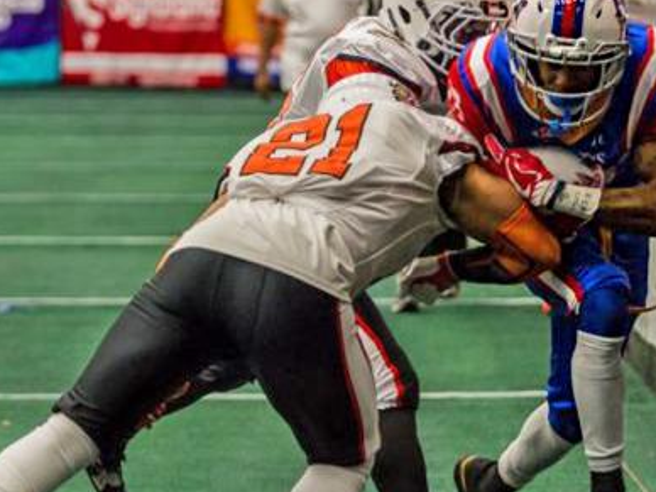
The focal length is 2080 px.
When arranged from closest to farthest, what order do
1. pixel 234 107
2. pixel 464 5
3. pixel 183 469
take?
pixel 464 5 < pixel 183 469 < pixel 234 107

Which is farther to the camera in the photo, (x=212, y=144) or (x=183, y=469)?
(x=212, y=144)

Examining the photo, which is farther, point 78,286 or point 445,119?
point 78,286

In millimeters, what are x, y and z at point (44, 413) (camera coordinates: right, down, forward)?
(-1045, 618, 7710)

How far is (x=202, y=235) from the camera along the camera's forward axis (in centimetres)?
442

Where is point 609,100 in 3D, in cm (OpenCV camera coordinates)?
(71, -37, 521)

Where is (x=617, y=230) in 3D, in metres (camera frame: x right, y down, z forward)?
(0.74, -0.04, 5.26)

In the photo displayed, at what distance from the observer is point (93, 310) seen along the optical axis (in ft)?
32.5

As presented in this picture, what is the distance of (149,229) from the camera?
12.6 metres

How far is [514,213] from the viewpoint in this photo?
458cm

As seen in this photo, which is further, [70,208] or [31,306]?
[70,208]

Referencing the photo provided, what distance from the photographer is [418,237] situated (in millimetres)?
4527

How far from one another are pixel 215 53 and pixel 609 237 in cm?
1732

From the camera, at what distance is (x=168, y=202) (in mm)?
13741

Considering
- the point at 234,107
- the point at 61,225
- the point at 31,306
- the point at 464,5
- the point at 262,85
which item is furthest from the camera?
the point at 234,107

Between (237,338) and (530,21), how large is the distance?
1.25 metres

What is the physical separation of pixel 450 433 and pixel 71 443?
123 inches

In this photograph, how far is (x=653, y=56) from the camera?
5.31 m

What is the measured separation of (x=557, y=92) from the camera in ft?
16.6

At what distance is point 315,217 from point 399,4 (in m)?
1.53

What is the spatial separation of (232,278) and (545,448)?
5.31ft

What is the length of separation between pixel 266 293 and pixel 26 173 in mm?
11201

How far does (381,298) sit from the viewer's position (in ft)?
33.9
